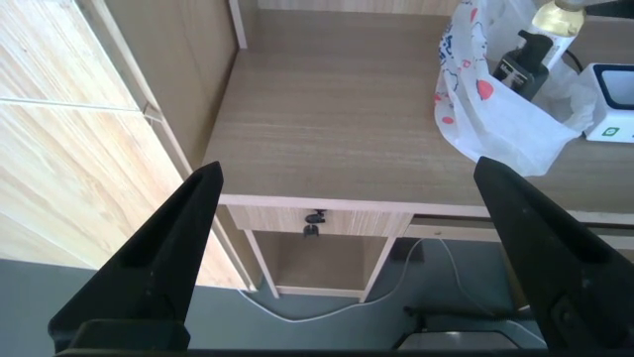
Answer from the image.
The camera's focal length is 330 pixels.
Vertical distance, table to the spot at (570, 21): 14.0 centimetres.
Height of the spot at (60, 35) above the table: 20.0 centimetres.
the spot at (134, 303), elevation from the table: 30.3 centimetres.
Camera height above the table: 37.7 centimetres.
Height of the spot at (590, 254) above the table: 30.1 centimetres.
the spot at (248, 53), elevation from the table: 0.0 centimetres.
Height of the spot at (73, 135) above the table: 5.4 centimetres.
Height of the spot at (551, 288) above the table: 29.1 centimetres.
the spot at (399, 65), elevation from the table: 0.0 centimetres.
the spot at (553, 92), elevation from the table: 2.4 centimetres.
